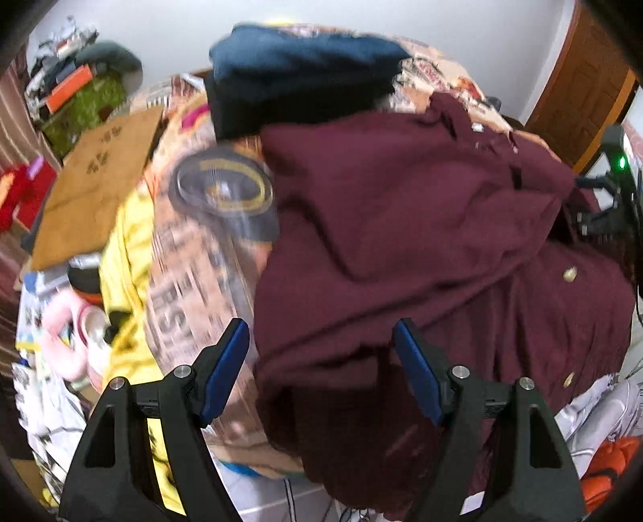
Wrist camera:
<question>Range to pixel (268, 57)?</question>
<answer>In this image, the depth of pixel (268, 57) is roughly 18.3 centimeters.</answer>
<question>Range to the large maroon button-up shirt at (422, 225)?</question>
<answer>In this image, the depth of the large maroon button-up shirt at (422, 225) is roughly 16.9 centimeters.</answer>
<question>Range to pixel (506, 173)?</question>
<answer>In this image, the depth of pixel (506, 173) is roughly 22.6 centimeters.</answer>
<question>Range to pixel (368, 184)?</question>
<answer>In this image, the depth of pixel (368, 184) is roughly 20.1 centimeters.</answer>
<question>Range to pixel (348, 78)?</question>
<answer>In this image, the depth of pixel (348, 78) is roughly 23.5 centimeters.</answer>
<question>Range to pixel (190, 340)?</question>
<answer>In this image, the depth of pixel (190, 340) is roughly 17.2 centimeters.</answer>
